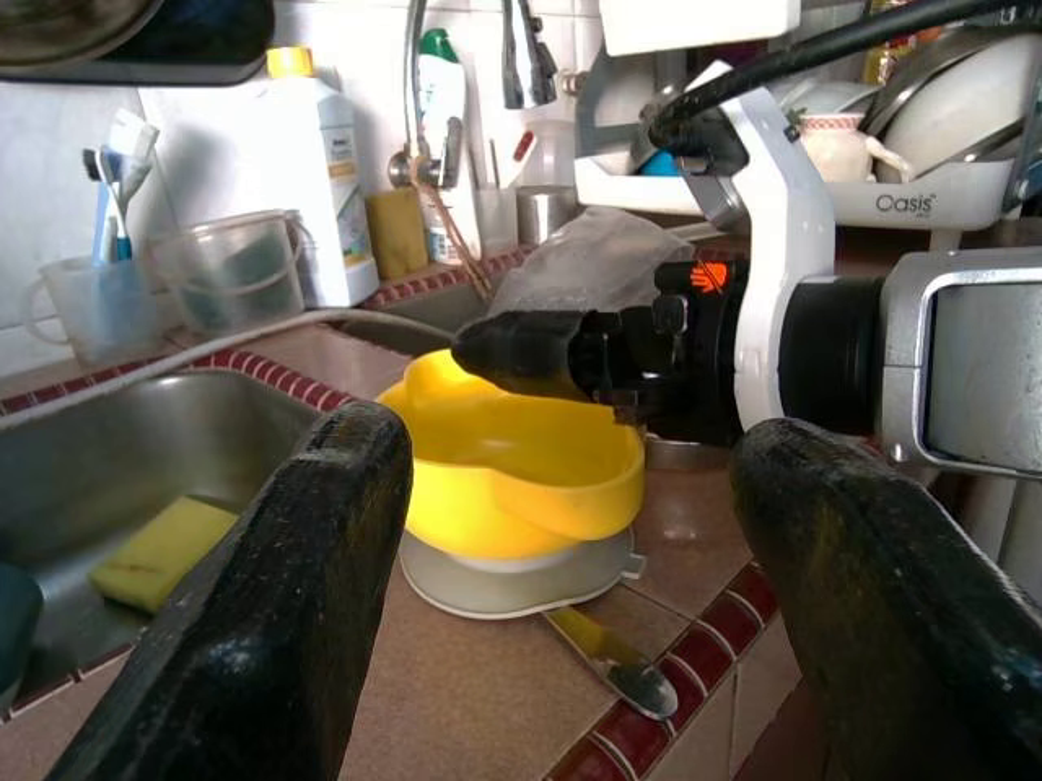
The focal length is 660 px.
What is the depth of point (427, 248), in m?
0.768
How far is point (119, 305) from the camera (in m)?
0.506
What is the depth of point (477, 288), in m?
0.738
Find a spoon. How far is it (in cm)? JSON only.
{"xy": [611, 656], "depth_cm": 21.0}
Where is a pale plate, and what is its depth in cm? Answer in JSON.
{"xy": [513, 580], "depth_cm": 23.7}
